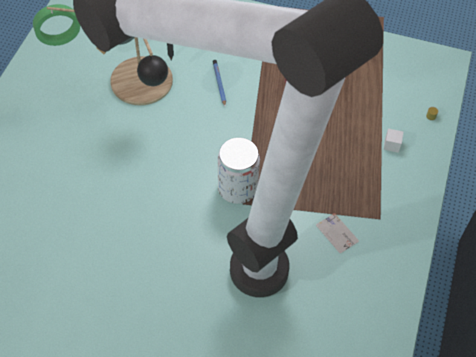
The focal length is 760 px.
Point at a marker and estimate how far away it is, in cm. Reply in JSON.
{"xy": [219, 82], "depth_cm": 186.9}
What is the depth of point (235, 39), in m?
1.00
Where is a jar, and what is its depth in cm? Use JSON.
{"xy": [238, 170], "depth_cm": 158.1}
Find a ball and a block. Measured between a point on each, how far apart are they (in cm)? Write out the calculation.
Ball: at (152, 71), depth ≈ 162.2 cm
Block: at (393, 140), depth ≈ 174.9 cm
Offset across the image ≈ 55.7 cm
Depth offset = 174.9 - 162.2 = 12.7 cm
Straight-line distance = √(offset across the image² + depth offset²) = √(55.7² + 12.7²) = 57.1 cm
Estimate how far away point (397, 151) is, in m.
1.77
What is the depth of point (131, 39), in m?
1.29
